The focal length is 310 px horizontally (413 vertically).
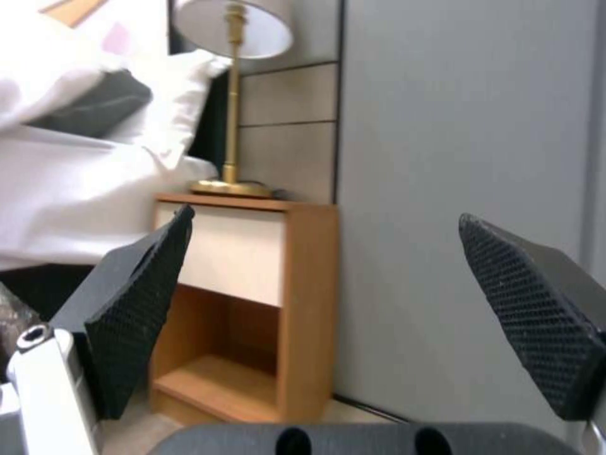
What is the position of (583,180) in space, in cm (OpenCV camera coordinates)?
(58.6, -7.6, 63.2)

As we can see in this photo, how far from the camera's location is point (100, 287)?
8.2 cm

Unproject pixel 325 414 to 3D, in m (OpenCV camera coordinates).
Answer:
(0.061, 0.387, 0.848)

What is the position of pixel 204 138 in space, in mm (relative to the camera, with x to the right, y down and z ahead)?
(-341, -232, 1055)

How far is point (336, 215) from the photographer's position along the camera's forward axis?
874mm

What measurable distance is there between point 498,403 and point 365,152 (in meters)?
0.564

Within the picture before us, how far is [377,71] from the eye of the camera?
2.713 feet

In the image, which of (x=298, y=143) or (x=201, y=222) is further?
(x=298, y=143)

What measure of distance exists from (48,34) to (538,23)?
106.5 cm

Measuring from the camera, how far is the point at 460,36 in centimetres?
73.0

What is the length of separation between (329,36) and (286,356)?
2.196ft

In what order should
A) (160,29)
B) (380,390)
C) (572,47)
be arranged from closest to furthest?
(572,47), (380,390), (160,29)

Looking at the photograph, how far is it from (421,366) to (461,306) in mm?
156

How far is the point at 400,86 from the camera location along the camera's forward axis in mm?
799

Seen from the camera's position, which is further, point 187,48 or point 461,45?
point 187,48

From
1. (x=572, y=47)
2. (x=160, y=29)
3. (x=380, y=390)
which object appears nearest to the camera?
(x=572, y=47)

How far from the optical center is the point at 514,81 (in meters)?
0.683

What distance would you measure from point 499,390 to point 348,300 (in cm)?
39.2

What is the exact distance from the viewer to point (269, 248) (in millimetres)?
638

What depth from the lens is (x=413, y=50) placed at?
78.1 cm

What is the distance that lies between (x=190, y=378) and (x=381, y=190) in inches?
24.93

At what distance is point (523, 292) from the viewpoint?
8.6 centimetres
